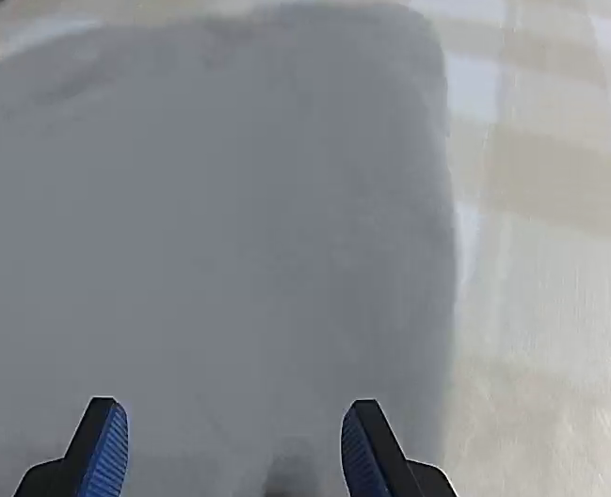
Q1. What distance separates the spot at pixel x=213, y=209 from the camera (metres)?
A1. 0.209

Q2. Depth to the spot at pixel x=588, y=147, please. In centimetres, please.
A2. 24.4

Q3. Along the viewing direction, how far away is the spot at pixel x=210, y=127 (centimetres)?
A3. 25.0

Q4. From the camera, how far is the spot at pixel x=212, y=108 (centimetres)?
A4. 26.4

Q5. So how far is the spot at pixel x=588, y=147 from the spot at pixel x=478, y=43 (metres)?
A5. 0.112

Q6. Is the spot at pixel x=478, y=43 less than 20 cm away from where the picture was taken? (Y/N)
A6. N

